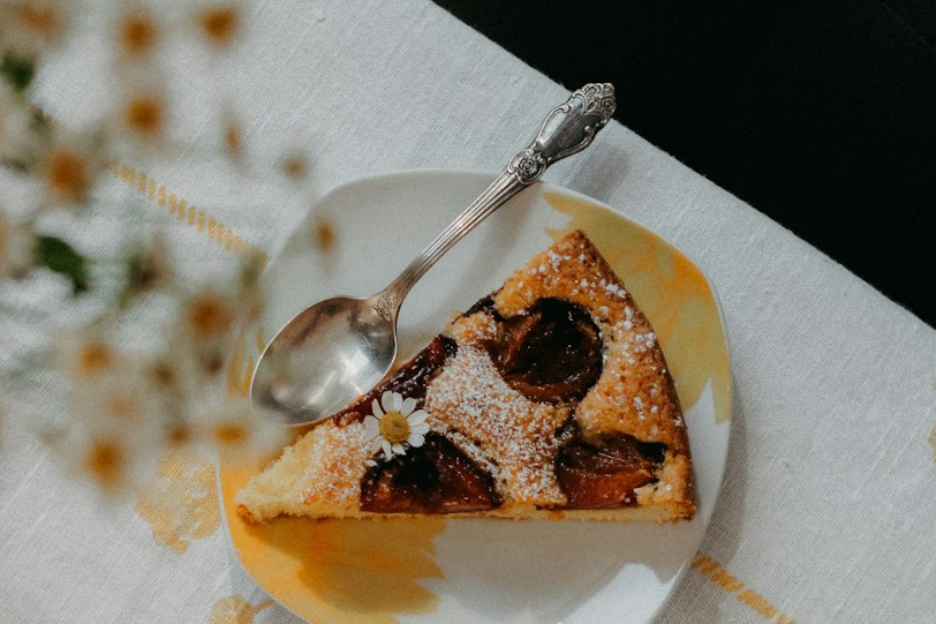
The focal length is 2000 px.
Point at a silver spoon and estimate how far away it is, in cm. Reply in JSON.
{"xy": [368, 323], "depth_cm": 63.1}
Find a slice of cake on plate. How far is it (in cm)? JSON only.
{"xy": [507, 413], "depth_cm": 62.3}
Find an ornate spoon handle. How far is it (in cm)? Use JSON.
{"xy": [513, 180], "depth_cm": 62.6}
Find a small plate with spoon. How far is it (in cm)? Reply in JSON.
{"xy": [469, 555], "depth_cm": 63.8}
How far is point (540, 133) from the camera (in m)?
0.628
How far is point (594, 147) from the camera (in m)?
0.645
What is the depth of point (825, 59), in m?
0.711
